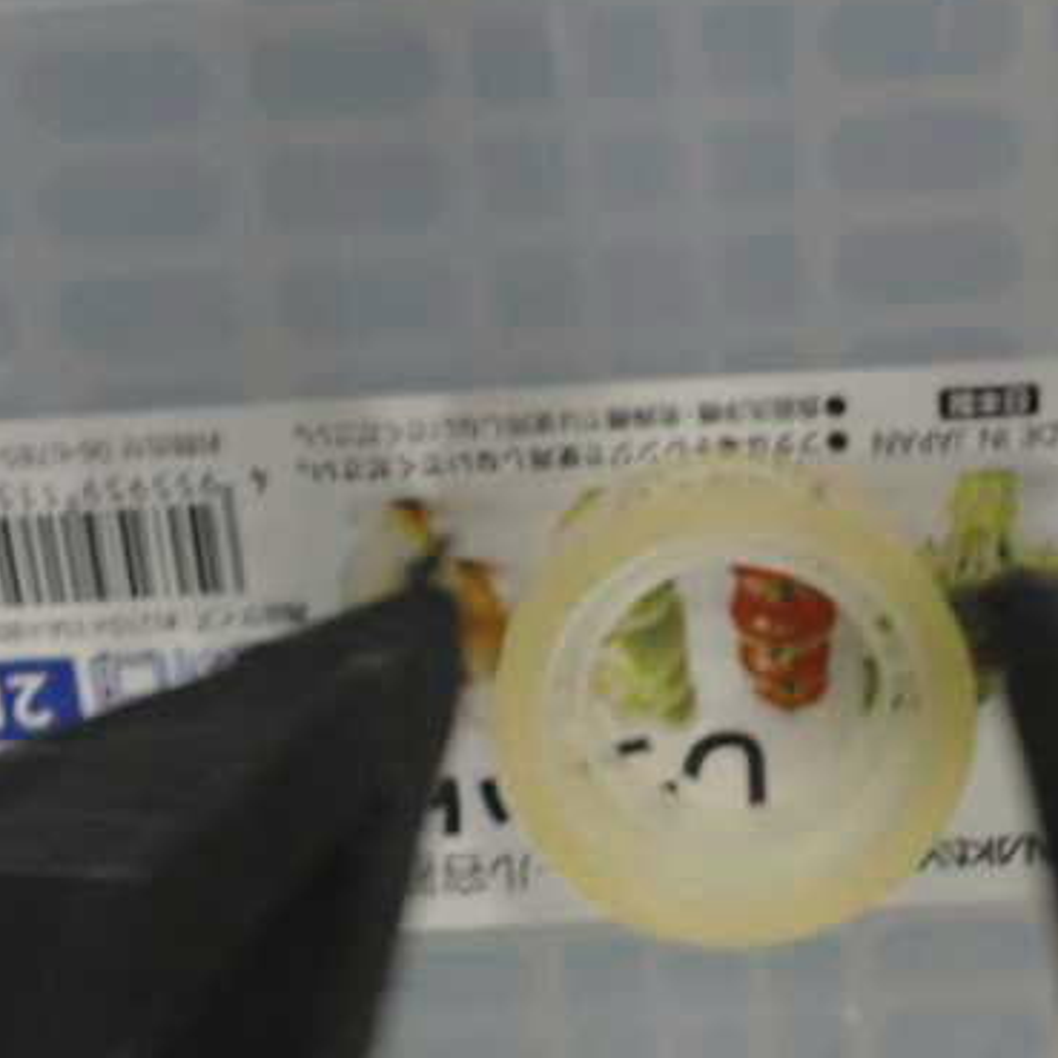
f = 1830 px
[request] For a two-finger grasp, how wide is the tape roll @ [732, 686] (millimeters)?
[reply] About 42 mm
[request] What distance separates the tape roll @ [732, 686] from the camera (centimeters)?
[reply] About 17.1 cm
